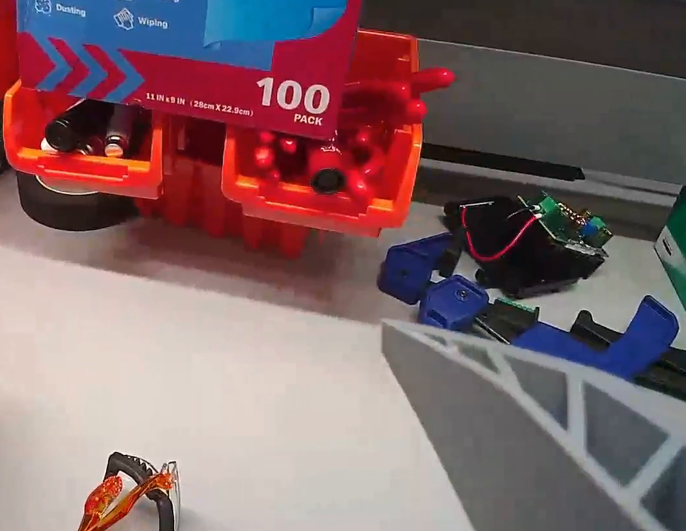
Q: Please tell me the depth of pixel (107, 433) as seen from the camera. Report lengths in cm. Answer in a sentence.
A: Its depth is about 35.1 cm.
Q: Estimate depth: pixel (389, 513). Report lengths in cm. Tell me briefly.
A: Maybe 35.4 cm.
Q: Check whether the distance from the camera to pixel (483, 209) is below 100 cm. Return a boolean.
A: true
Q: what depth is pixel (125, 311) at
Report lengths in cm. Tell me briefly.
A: 42.1 cm from the camera.
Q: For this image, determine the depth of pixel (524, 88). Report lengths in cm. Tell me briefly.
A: Approximately 47.1 cm.
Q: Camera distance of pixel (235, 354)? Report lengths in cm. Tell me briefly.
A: Roughly 41.4 cm.
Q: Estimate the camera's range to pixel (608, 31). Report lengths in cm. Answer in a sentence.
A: The depth is 47.7 cm.
